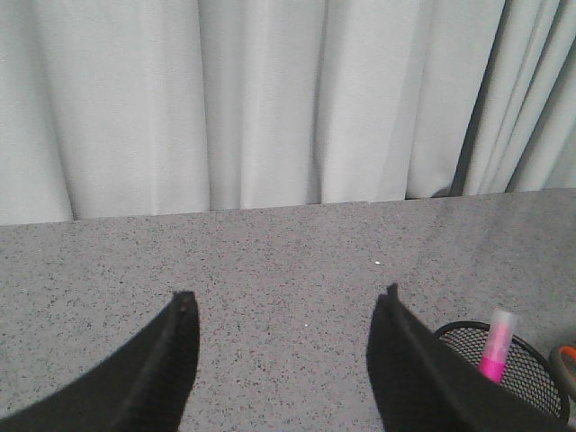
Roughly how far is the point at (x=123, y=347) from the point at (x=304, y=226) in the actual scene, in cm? 48.1 centimetres
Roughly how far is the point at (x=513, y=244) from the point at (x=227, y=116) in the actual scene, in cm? 40.1 centimetres
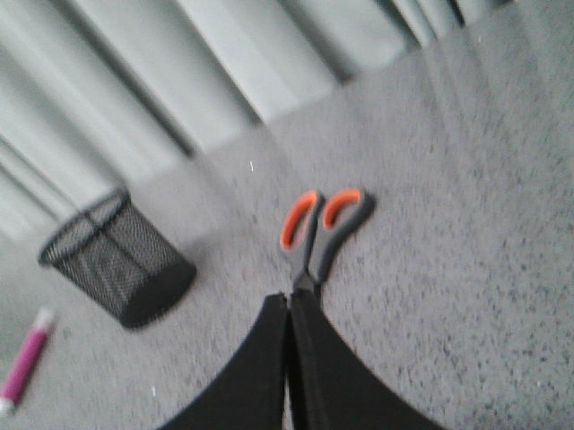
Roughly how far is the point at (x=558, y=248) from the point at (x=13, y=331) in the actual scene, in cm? 57.6 centimetres
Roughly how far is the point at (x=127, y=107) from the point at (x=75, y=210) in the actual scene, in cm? 27.1 centimetres
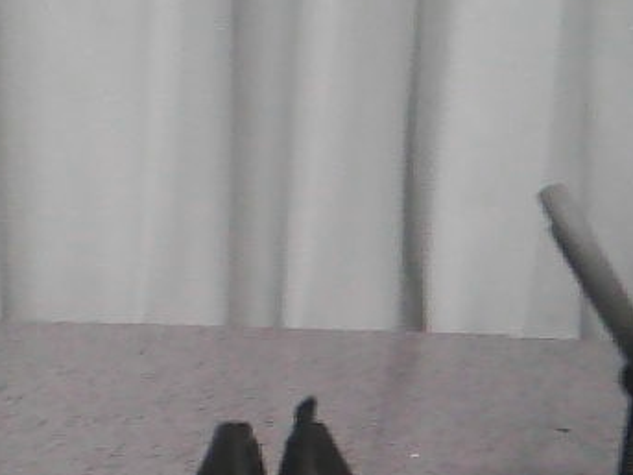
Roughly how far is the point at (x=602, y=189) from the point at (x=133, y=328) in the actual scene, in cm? 39.1 centimetres
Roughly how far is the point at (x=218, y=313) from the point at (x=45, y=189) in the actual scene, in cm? 14.9 centimetres
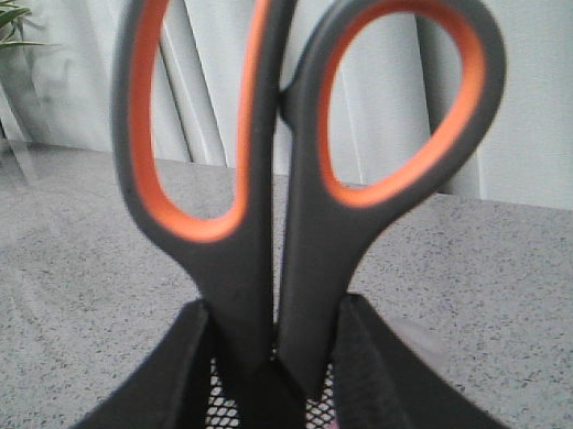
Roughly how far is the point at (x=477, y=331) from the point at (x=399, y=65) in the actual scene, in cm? 24.0 centimetres
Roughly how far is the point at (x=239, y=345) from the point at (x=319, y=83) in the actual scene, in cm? 5.3 centimetres
